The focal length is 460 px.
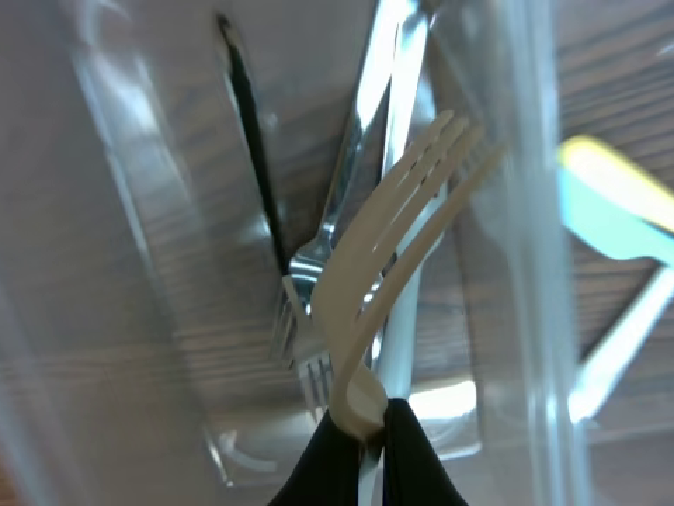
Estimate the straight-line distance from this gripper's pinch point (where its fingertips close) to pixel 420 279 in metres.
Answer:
0.147

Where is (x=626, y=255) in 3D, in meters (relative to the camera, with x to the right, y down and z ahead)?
(0.139, 0.001, 0.207)

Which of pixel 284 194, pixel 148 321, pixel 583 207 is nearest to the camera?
pixel 583 207

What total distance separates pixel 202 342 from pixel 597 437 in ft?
0.767

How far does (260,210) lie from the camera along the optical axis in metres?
0.235

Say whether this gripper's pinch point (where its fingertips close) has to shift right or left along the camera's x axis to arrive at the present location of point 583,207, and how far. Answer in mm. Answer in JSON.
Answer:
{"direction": "right", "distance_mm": 107}

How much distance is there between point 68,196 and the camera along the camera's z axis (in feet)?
0.797

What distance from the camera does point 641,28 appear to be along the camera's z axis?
0.632 feet

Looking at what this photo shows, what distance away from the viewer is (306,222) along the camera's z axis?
9.23 inches

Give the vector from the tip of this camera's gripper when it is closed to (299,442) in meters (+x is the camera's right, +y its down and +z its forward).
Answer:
(-0.029, 0.078, 0.178)

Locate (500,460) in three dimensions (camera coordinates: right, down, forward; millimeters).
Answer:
(97, 123, 263)

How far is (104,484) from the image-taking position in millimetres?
295

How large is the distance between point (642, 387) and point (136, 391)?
28.9 centimetres

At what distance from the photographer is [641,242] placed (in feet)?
0.674

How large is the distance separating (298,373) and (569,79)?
0.669 ft

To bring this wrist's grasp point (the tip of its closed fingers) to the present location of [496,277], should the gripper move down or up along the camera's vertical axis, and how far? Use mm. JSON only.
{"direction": "up", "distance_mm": 21}

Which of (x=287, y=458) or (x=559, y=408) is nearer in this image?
(x=559, y=408)

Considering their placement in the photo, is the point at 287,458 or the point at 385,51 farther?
the point at 287,458

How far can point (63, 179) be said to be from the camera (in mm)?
241

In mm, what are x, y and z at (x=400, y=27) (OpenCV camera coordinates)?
(29, -102, 203)

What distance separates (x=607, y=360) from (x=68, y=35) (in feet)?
1.018

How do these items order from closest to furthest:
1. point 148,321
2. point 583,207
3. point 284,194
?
1. point 583,207
2. point 284,194
3. point 148,321

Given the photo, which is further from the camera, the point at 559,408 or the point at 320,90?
the point at 559,408

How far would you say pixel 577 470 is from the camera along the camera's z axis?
0.261 m

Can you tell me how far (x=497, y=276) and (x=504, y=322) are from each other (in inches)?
1.07

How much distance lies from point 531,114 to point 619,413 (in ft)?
0.582

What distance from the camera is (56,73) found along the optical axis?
8.90 inches
